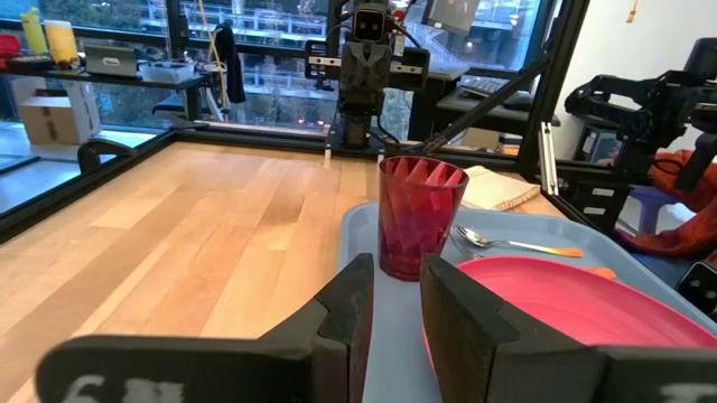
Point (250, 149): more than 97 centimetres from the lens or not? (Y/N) N
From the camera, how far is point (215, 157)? 66.6 centimetres
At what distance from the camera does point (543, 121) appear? 72.0 centimetres
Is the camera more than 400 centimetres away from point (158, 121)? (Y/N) N
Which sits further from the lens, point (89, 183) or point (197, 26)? point (197, 26)
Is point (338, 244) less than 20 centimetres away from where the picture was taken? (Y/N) N
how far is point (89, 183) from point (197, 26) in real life 325.1 centimetres
